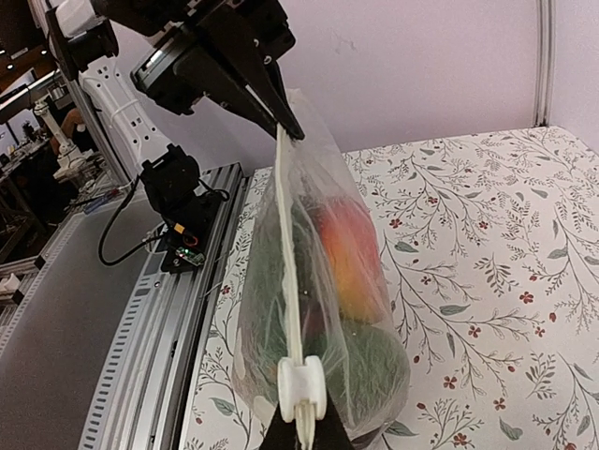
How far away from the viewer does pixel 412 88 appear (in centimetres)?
58.3

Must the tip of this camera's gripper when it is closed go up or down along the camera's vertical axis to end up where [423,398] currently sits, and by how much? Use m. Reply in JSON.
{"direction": "down", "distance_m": 0.110}

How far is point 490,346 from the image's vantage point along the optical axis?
26.6 cm

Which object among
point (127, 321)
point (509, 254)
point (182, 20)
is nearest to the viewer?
point (182, 20)

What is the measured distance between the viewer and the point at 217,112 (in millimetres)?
641

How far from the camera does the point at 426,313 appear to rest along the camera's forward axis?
0.319 metres

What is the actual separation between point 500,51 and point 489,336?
0.573 meters

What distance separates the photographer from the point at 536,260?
321 mm

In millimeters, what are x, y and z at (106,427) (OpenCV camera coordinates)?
(-235, 245, 280)

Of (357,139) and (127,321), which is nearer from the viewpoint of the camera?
(127,321)

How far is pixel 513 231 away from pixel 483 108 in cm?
36.7

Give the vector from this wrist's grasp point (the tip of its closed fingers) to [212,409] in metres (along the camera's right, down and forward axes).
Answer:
(-0.094, 0.143, 0.195)

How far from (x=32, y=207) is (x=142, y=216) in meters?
3.249

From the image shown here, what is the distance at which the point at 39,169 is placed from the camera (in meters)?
2.673

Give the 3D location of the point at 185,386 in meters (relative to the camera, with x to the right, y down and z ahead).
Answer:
(-0.131, 0.186, 0.315)

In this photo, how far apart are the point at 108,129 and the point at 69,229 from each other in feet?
0.985

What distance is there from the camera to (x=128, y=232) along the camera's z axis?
600 millimetres

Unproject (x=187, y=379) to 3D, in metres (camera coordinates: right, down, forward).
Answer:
(-0.131, 0.180, 0.323)

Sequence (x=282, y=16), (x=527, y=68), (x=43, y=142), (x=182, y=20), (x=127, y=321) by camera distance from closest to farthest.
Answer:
(x=182, y=20) → (x=282, y=16) → (x=127, y=321) → (x=527, y=68) → (x=43, y=142)

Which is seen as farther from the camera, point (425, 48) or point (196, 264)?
point (425, 48)

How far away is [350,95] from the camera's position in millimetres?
600

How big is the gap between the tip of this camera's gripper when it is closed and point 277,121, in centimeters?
12.5

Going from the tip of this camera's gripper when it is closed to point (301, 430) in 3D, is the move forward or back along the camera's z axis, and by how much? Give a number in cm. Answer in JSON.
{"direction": "back", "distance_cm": 3.0}

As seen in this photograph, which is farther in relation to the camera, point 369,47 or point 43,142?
point 43,142

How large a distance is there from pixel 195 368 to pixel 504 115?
77.0 cm

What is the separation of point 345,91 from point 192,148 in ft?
1.201

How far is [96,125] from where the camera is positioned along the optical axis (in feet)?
2.006
